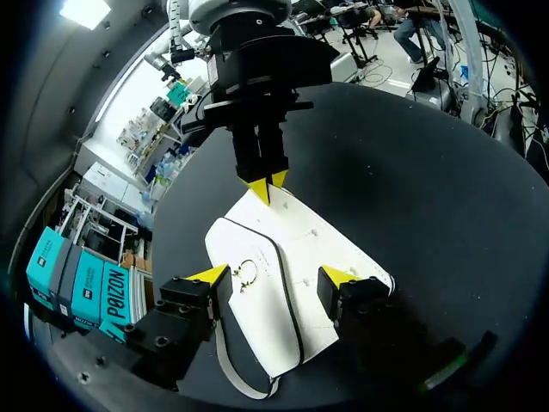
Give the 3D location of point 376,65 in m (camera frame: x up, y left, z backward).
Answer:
(1.686, -1.232, -1.440)

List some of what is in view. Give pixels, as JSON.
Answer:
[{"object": "grey strap", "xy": [233, 381]}, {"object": "small metal ring clasp", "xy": [247, 274]}]

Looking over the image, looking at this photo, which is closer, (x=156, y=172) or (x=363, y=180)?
(x=363, y=180)

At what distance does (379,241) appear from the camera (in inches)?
6.26

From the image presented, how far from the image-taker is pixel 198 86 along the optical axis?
326.3 cm

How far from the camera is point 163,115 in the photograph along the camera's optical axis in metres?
3.29

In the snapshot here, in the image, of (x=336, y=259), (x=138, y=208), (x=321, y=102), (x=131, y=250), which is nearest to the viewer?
(x=336, y=259)

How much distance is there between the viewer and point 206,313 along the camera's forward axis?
0.222 ft

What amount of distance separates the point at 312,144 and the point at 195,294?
26.8cm

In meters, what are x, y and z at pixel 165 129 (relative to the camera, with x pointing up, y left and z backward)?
(1.792, 2.554, -3.450)

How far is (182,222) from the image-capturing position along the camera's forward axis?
431 mm

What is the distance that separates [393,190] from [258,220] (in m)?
0.15

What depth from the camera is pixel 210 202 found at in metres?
0.38

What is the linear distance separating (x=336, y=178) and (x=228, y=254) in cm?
16.3

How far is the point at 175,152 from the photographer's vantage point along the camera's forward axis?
12.006 ft

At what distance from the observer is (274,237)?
0.579 feet

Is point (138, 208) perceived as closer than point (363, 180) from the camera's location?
No

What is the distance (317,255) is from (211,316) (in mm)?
98
